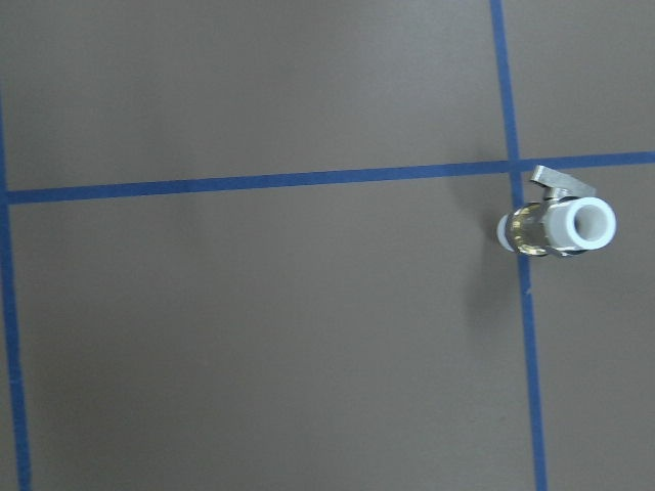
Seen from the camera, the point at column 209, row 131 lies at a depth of 37 cm.
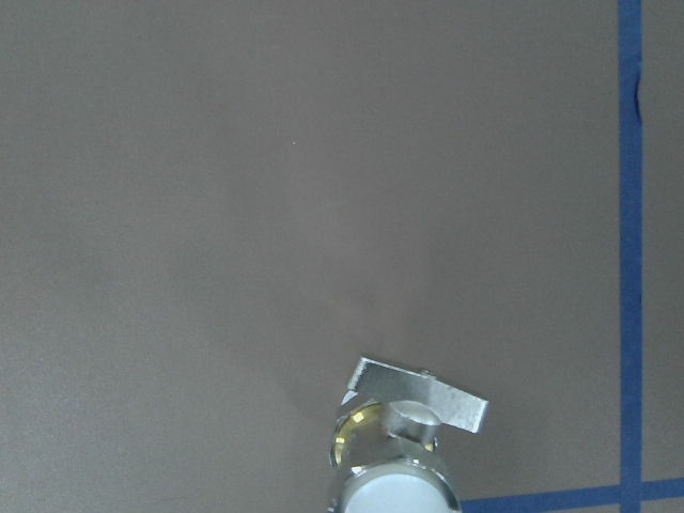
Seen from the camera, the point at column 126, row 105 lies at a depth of 21 cm.
